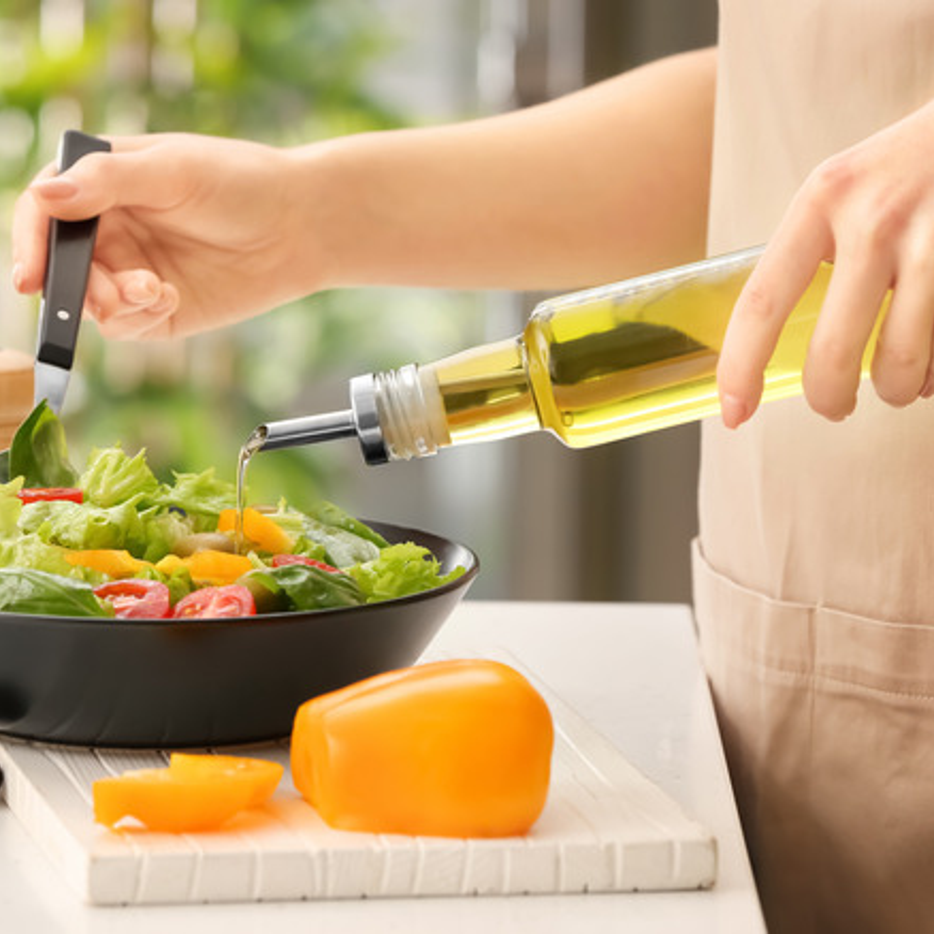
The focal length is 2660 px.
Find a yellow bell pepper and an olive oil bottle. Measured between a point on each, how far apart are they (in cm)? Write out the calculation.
Yellow bell pepper: pixel (427, 751), depth: about 88.3 cm
Olive oil bottle: pixel (608, 363), depth: about 95.7 cm
Difference in the image plane: about 14.9 cm
Depth difference = 95.7 - 88.3 = 7.4 cm
Total distance = sqrt(difference in the image plane^2 + depth difference^2) = sqrt(14.9^2 + 7.4^2) = 16.6 cm
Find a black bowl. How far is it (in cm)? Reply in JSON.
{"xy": [135, 657], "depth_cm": 93.6}
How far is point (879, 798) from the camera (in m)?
1.09
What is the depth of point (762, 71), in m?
1.13
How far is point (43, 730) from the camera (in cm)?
96.7
